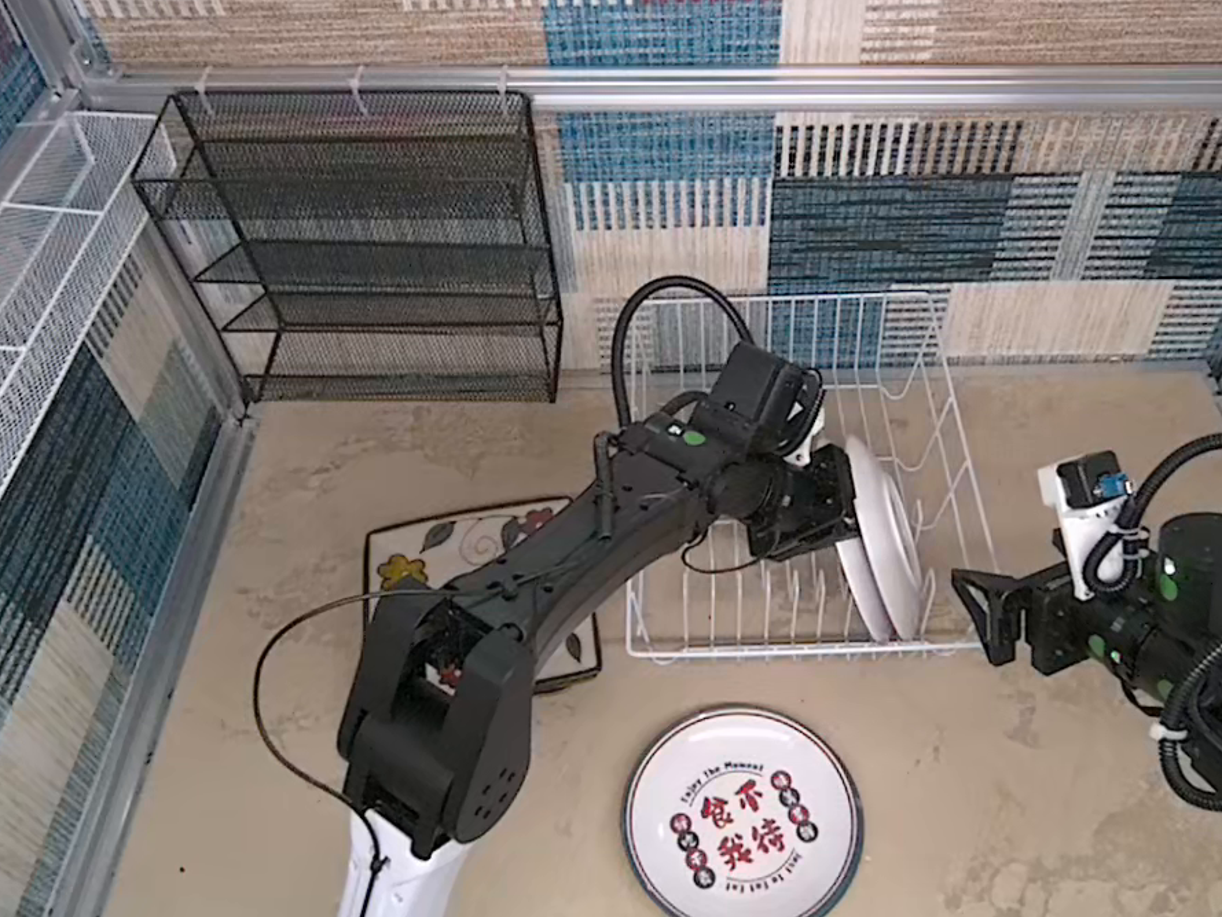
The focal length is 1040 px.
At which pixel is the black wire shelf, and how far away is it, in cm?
(342, 244), 111.2 cm
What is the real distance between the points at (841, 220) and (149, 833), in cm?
88.9
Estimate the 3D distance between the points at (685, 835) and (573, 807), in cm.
10.3
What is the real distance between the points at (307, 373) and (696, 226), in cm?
49.9
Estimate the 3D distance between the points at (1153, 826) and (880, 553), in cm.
32.9
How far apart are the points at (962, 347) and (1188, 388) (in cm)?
26.9
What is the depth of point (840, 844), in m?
0.858
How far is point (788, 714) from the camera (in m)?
0.935
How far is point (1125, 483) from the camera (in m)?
0.652
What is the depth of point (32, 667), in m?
0.891
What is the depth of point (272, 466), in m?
1.175
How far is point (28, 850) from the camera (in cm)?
87.9
